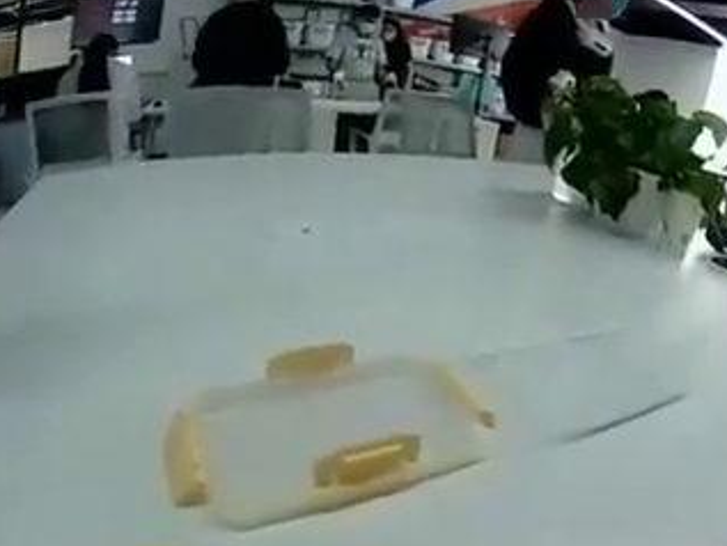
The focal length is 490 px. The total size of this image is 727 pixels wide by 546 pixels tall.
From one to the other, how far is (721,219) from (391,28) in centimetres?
481.8

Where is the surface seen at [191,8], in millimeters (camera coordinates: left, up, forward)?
(2154, 3025, 4764)

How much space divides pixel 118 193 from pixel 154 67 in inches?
188.63

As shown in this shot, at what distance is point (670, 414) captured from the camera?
31.4 centimetres

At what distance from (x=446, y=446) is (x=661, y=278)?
1.662 feet

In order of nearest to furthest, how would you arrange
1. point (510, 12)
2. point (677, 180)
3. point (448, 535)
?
point (448, 535)
point (677, 180)
point (510, 12)

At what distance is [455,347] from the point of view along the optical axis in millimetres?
396

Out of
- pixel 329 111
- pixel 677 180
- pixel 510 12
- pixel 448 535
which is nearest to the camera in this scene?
pixel 448 535

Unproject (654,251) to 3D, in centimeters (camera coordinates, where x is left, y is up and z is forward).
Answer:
(-49.5, 4.9, 73.1)

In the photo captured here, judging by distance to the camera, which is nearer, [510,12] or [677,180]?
[677,180]

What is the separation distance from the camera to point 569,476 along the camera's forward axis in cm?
25.8

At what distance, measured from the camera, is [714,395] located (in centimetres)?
34.0

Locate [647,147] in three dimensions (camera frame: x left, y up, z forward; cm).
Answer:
(-46.7, 23.0, 70.8)

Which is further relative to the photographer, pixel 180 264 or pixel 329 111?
pixel 329 111

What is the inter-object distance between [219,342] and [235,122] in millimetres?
1286

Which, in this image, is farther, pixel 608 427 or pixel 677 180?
pixel 677 180

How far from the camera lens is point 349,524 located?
8.92 inches

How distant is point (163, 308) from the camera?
42.8 centimetres

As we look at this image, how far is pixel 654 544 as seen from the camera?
7.96 inches

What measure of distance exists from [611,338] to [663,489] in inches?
8.16

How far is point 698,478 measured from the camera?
24.7 centimetres

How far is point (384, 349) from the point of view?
15.23 inches

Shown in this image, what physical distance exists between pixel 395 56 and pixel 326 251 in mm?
4598
